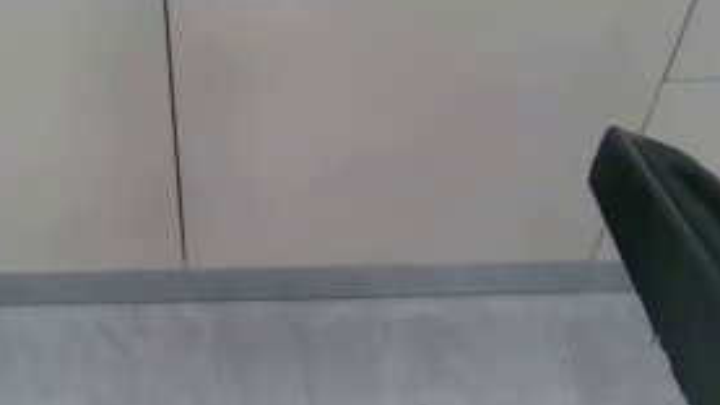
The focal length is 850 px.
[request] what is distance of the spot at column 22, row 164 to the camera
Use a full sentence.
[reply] In camera coordinates, the spot at column 22, row 164 has a depth of 717 millimetres.
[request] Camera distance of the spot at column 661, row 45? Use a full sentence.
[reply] In camera coordinates, the spot at column 661, row 45 has a depth of 720 millimetres.
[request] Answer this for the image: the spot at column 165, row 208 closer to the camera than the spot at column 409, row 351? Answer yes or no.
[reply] yes
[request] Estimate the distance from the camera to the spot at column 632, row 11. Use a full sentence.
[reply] Relative to the camera, the spot at column 632, row 11 sits at a depth of 692 millimetres.
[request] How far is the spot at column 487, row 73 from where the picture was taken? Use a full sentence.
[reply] Along the camera's viewing axis, the spot at column 487, row 73 is 715 millimetres out.
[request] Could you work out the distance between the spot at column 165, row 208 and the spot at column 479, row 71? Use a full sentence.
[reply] As the crow flies, the spot at column 165, row 208 to the spot at column 479, row 71 is 310 millimetres.
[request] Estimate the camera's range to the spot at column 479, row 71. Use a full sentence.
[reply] From the viewpoint of this photo, the spot at column 479, row 71 is 712 millimetres away.
